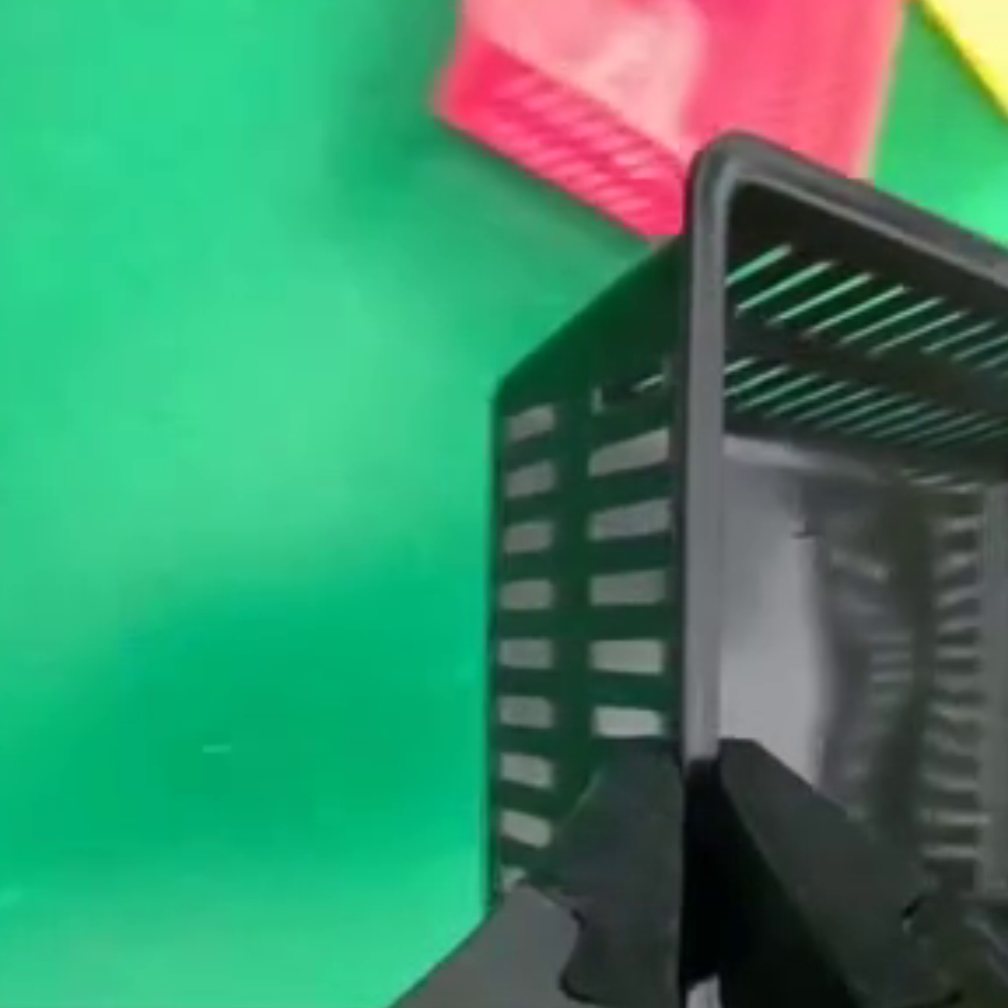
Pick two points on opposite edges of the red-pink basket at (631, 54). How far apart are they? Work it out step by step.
True size: about 12.3 cm
Edge pixels: (439, 96), (883, 96)
Apparent size = 883 - 439 = 444 px
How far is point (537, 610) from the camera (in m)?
0.144
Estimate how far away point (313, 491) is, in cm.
28.3
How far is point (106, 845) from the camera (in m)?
0.252
